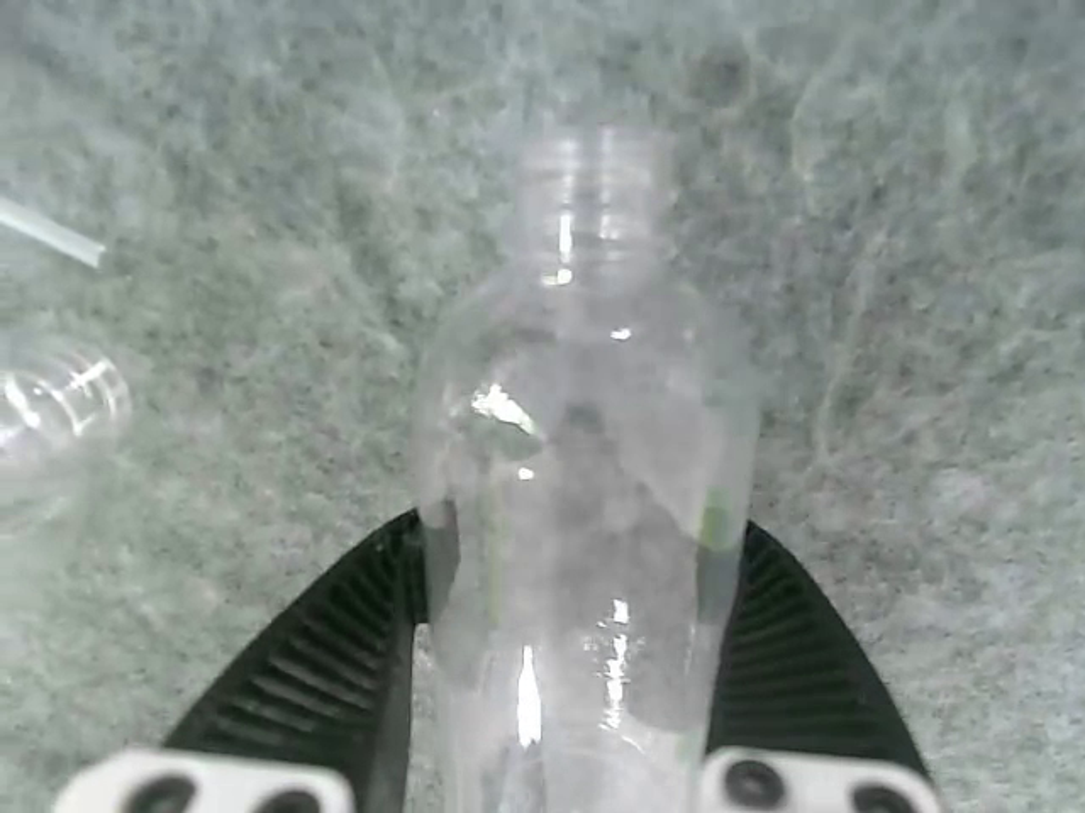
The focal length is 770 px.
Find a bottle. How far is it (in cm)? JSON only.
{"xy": [585, 436], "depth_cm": 11.5}
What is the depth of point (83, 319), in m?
0.121
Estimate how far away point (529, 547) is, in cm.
12.2
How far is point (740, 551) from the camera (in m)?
0.117
